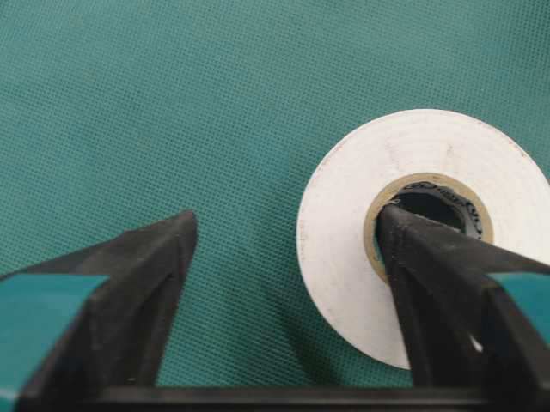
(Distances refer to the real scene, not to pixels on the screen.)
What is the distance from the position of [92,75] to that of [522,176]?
142 millimetres

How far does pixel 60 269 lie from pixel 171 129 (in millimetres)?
97

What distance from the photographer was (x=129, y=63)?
0.621 feet

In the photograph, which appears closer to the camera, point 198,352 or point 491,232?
point 491,232

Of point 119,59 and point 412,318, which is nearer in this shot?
point 412,318

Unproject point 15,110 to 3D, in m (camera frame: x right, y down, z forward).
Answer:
(-0.087, -0.032, 0.190)

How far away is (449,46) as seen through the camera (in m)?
0.181

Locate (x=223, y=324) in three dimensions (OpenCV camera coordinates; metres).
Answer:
(-0.014, 0.039, 0.173)

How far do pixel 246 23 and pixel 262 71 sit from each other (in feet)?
0.061

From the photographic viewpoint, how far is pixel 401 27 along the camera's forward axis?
18.3 centimetres

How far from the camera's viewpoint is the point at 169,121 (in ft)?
0.606

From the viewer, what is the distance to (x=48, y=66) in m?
0.191

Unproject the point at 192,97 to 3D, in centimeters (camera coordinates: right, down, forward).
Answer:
(-2.5, -3.6, 18.5)

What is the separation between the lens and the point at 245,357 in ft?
0.559

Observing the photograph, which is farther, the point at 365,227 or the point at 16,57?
the point at 16,57

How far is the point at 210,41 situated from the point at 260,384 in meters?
0.115

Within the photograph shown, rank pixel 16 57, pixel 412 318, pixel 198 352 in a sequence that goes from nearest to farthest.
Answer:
pixel 412 318 → pixel 198 352 → pixel 16 57

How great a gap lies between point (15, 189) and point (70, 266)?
10.3cm

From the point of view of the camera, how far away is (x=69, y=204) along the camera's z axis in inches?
7.19

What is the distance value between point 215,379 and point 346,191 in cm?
7.1

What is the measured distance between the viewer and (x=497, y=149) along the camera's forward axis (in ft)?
0.499

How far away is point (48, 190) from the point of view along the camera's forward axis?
0.604 feet

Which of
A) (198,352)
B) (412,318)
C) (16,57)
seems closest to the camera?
(412,318)
